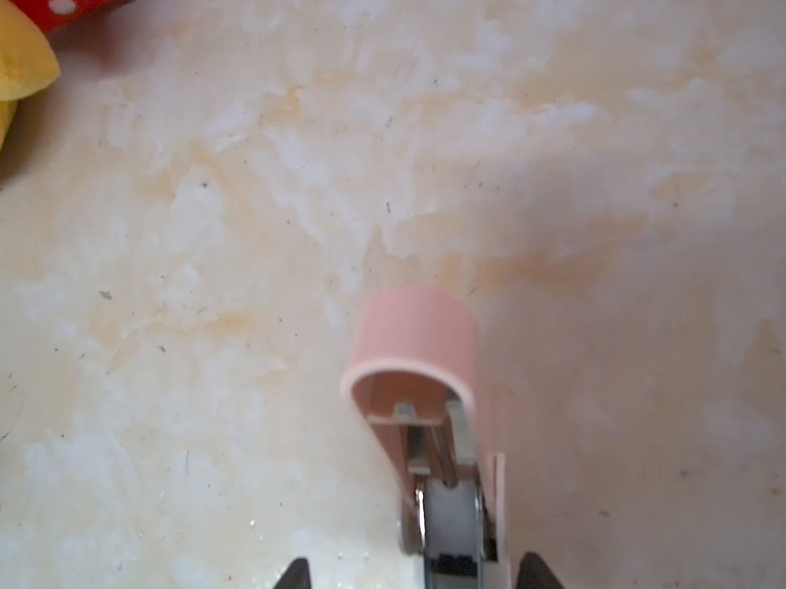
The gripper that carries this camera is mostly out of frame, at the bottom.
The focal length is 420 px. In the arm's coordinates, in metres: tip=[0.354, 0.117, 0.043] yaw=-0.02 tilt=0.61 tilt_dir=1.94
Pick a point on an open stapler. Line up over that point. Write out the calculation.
Open stapler: at (454, 565)
Spot straight below the gripper: (421, 561)
Error right in the image ≈ 0.008 m
Error up in the image ≈ -0.001 m
Image right, in the arm's axes = (cos(yaw), sin(yaw)) = (cos(-0.02), sin(-0.02)) = (1.000, -0.020)
Image up, in the arm's axes = (-sin(yaw), cos(yaw)) = (0.020, 1.000)
Move = error right × image right + error up × image up = 0.008 × (1.000, -0.020) + (-0.001) × (0.020, 1.000) = (0.008, -0.001) m
New position = tip + move = (0.354, 0.117) + (0.008, -0.001) = (0.362, 0.116) m
Length of the move = √(0.008² + (-0.001)²) = 0.008 m
Already lined up (within 0.02 m)? 0.008 < 0.02, so yes
